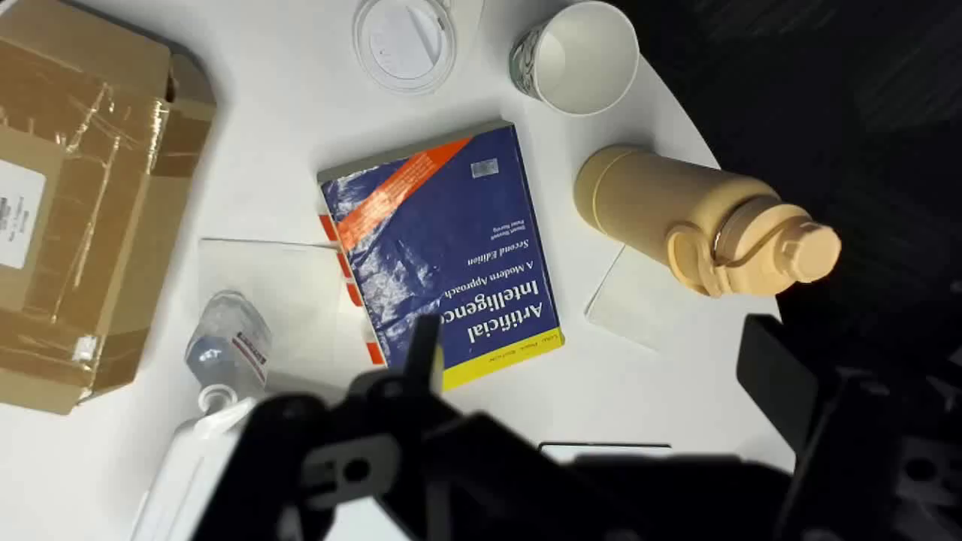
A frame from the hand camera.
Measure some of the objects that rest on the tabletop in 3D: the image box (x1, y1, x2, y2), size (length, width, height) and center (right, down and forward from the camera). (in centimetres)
- beige water bottle: [575, 146, 840, 296]; [7.9, 6.9, 26.2]; [15.9, -5.2, 47.0] cm

